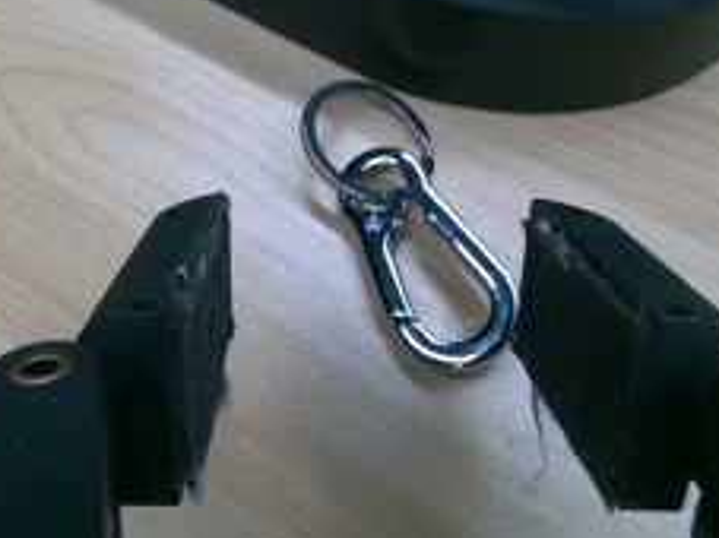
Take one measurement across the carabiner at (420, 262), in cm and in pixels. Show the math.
Real span ≈ 4.7 cm
Opposite edges: (346, 170), (495, 355)
Span in the image = √((495 - 346)² + (355 - 170)²) = 238 px
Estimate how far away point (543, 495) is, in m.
0.118
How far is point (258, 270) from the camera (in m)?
0.137
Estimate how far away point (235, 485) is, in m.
0.117
